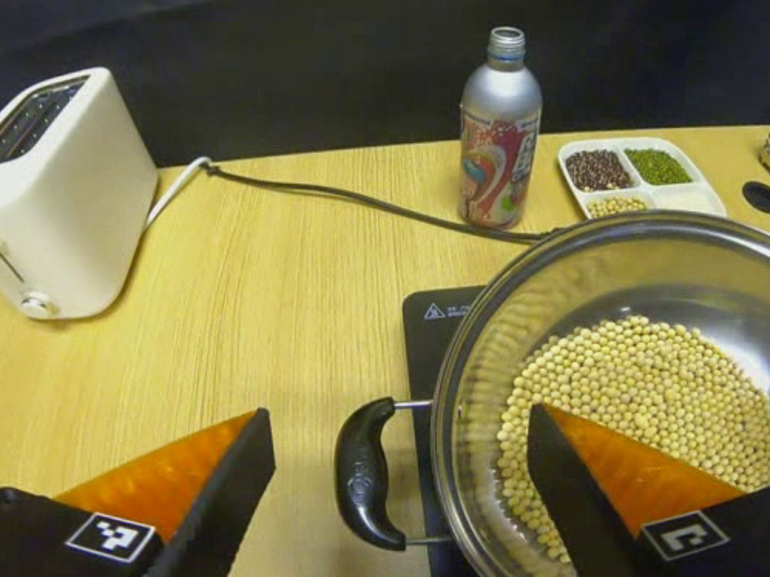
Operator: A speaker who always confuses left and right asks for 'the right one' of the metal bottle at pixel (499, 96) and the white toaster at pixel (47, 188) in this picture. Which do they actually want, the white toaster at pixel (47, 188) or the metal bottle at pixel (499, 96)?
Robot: the white toaster
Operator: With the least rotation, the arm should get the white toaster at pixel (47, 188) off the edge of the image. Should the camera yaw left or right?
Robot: right
